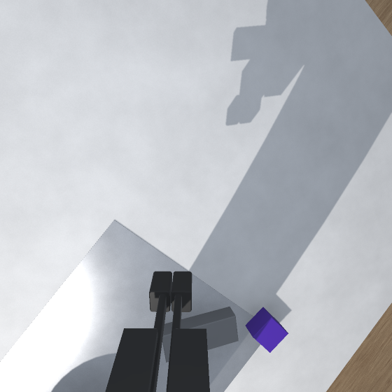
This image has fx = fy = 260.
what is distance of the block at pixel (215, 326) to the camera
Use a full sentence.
The block at pixel (215, 326) lies at roughly 11.1 in from the camera.
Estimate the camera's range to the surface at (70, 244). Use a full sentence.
The surface at (70, 244) lies at roughly 10.0 in from the camera.
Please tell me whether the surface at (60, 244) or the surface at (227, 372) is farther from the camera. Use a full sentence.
Ranking the surface at (60, 244) and the surface at (227, 372) by depth, the farther comes out as the surface at (227, 372).
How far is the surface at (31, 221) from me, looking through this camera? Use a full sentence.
The z-distance from the camera to the surface at (31, 221) is 9.6 in.
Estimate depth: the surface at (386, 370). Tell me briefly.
The depth of the surface at (386, 370) is 56.2 in.
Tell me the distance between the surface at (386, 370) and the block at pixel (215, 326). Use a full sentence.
From the surface at (386, 370) to the block at pixel (215, 326) it is 68.1 in.
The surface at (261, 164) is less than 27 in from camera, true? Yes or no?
Yes.
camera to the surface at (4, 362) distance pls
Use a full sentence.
From where the picture was taken, the surface at (4, 362) is about 10.1 in away.
